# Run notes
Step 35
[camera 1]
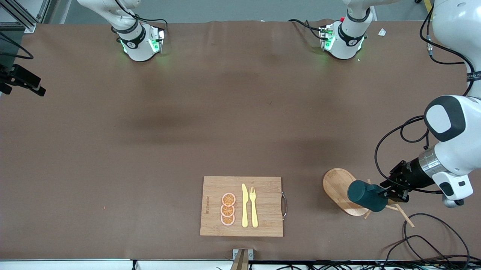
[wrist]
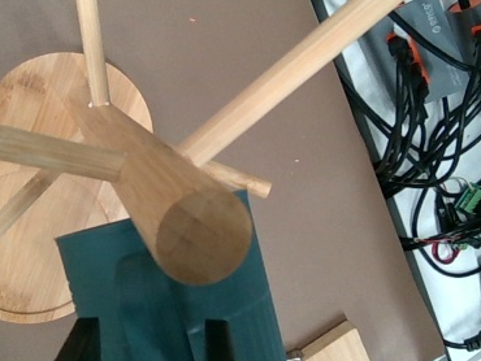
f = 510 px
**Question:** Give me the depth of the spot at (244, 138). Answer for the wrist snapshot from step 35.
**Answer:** 43.5 centimetres

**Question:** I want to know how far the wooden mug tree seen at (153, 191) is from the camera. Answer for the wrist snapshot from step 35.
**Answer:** 12.5 centimetres

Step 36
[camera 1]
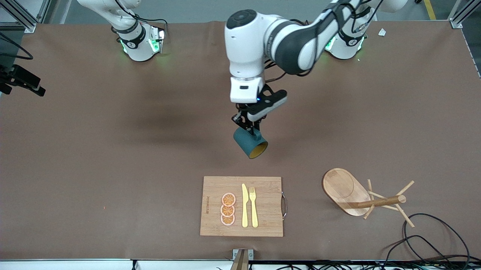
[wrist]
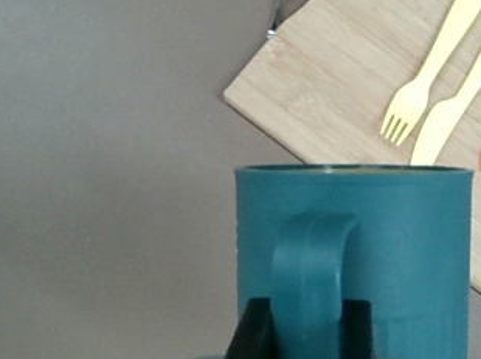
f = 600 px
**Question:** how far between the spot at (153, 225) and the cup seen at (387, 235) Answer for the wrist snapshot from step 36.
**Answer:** 32.8 centimetres

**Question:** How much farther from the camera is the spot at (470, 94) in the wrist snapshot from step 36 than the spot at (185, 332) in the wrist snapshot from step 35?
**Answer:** 30.3 centimetres

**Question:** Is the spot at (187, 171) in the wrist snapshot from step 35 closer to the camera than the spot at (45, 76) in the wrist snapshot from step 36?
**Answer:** yes

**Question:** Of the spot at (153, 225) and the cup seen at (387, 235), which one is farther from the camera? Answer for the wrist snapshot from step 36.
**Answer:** the spot at (153, 225)

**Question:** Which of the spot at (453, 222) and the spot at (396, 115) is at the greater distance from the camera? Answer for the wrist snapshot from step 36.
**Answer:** the spot at (396, 115)

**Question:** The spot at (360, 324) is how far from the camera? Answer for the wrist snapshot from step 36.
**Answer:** 14.7 centimetres

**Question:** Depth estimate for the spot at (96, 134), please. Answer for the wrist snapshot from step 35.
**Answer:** 20.6 centimetres

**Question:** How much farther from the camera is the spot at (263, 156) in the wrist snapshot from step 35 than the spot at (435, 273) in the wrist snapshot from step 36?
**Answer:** 28.3 centimetres

